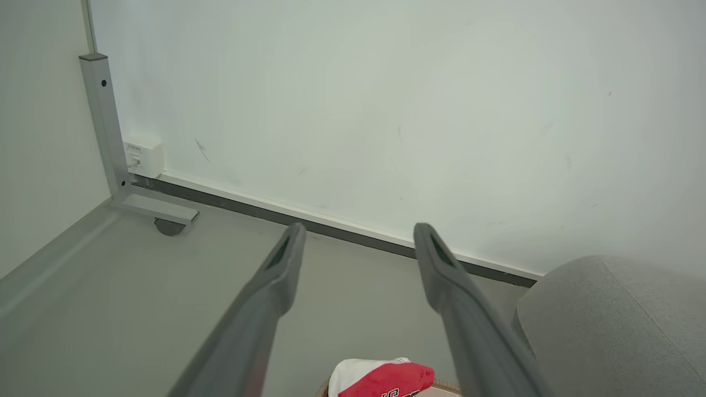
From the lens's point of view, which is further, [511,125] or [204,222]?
[204,222]

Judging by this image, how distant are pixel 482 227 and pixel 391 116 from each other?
42.0cm

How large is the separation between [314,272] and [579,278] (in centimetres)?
57.9

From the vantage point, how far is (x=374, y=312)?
65.1cm

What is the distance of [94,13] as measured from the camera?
20.39 inches

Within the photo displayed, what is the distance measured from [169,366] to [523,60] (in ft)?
2.88

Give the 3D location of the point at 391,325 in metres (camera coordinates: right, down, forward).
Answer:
(0.092, 0.273, 0.638)

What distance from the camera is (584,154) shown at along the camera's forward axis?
0.63 meters

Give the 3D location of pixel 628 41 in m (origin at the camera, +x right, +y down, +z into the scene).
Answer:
(0.545, -0.336, 0.496)

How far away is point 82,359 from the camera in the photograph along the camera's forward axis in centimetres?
41.1

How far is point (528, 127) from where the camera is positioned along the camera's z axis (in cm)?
60.5

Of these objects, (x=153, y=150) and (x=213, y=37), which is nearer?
(x=213, y=37)

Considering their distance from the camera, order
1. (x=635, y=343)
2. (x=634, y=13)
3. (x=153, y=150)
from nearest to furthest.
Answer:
(x=635, y=343)
(x=634, y=13)
(x=153, y=150)

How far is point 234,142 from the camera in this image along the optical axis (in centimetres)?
66.7

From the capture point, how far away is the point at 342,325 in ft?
1.97

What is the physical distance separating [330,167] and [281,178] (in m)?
0.14

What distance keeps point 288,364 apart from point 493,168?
639 mm

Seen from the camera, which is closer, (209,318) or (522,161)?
(209,318)

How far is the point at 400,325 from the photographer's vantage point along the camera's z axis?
0.65 m

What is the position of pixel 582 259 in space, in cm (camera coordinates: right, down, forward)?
(47.8, 10.3, 54.6)

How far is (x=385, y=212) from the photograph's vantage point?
75.9 centimetres

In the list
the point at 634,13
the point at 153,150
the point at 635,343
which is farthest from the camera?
the point at 153,150

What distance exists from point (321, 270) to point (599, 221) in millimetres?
789
